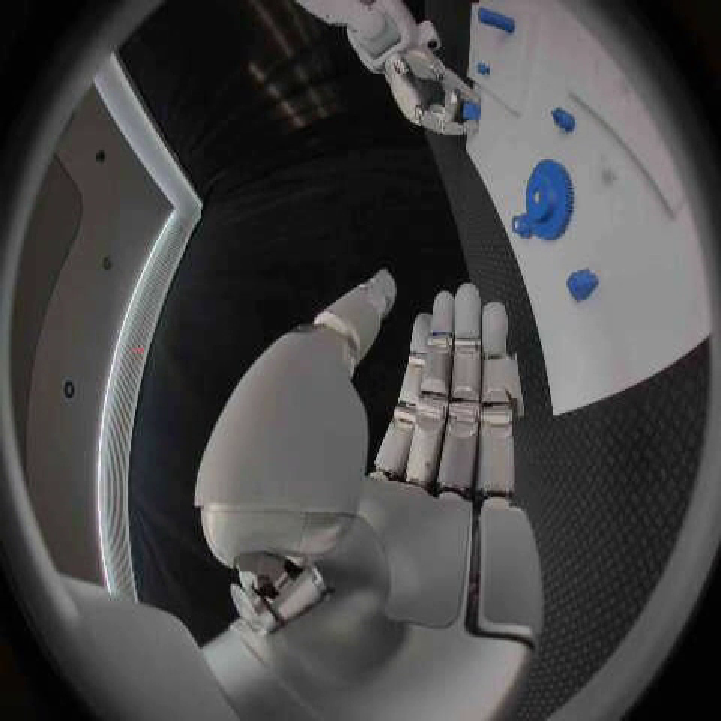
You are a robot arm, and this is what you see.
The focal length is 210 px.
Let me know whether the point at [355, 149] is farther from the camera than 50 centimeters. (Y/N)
Y.
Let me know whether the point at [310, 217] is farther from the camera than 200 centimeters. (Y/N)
N.
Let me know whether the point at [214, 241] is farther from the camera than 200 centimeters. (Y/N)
N.
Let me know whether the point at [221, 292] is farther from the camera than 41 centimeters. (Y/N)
Y.
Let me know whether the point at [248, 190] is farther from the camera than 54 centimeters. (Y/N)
Y.
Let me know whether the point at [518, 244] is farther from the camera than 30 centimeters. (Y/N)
N.
